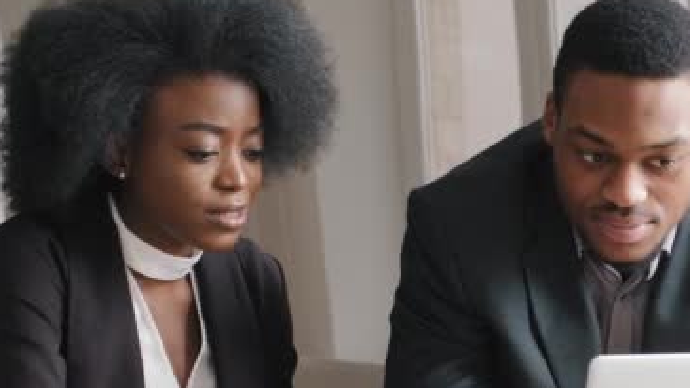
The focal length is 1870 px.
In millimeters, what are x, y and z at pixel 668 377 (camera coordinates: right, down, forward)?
(313, 177, 1800)

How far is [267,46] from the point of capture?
2.66 meters

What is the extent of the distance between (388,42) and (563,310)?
1.72m

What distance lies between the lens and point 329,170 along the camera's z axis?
4.12 meters

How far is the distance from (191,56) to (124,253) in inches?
11.4

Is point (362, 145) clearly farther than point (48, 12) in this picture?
Yes

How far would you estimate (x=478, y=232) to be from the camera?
2.54 m

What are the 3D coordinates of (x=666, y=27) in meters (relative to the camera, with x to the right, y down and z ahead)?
(0.41, -0.21, 2.41)

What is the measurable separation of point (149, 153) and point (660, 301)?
72cm

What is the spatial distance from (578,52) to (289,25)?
19.5 inches

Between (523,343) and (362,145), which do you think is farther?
(362,145)

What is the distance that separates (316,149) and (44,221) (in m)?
0.46

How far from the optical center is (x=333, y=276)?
4118 mm

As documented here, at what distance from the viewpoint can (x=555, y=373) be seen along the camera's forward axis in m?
2.48

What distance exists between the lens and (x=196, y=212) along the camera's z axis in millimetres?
2525

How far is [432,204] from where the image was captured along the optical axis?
8.47 ft

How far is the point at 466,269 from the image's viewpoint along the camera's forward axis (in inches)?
98.6

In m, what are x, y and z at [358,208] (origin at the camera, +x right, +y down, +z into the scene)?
(0.03, 0.03, 4.15)

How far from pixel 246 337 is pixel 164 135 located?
34 cm

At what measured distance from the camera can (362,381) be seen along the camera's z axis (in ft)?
13.5
